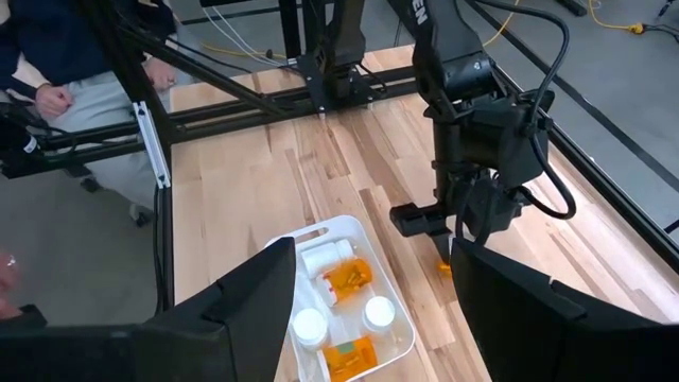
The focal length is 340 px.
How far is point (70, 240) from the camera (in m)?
1.574
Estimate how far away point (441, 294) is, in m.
0.503
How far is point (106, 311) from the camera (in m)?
1.368
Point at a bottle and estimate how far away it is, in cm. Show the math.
Location: (345, 279)
Edge pixels: (319, 294), (368, 266)
Size in pixels = sqrt((368 - 319)^2 + (294 - 266)^2) = 56 px
True size: about 8.2 cm
Depth = focal length * true size / size in pixels = 340 * 8.2 / 56 = 49.8 cm
